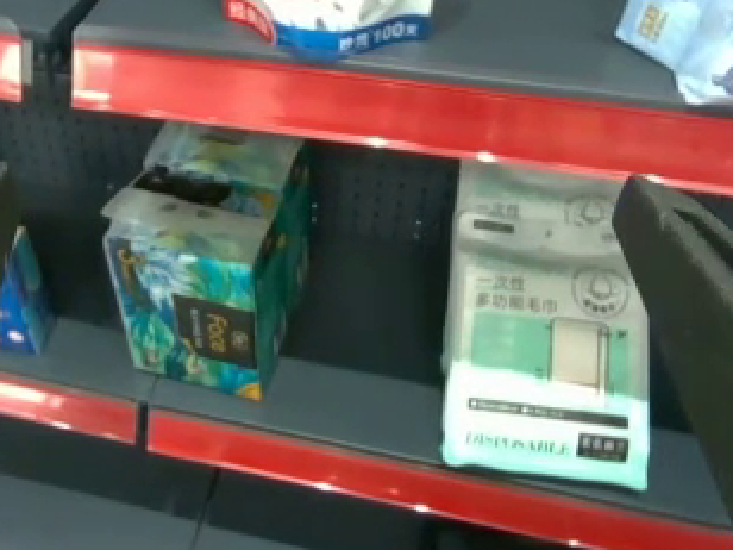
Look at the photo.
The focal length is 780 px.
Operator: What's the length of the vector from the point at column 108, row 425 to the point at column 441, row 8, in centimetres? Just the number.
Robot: 46.0
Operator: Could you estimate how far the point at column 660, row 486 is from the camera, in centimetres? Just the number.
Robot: 71.8
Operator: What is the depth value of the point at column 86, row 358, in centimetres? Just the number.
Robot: 71.3
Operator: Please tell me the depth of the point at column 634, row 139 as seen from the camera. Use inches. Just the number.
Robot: 17.2
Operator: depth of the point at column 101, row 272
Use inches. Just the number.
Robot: 31.1
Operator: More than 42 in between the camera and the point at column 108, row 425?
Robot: no
